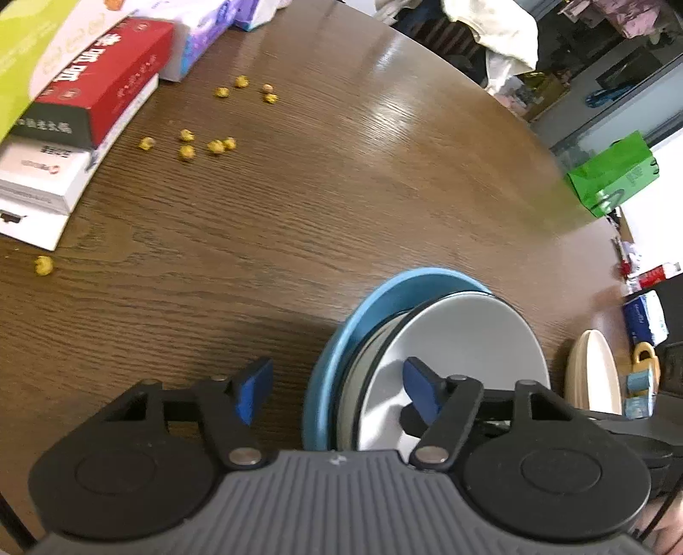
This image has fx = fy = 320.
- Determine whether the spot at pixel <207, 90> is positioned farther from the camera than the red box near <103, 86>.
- yes
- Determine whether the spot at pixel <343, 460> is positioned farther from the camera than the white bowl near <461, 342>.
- no
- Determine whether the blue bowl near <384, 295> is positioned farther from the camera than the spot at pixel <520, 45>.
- no
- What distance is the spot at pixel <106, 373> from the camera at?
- 12.9 centimeters
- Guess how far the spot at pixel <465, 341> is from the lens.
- 15.6 centimeters
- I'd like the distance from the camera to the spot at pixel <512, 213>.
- 38.3 centimeters
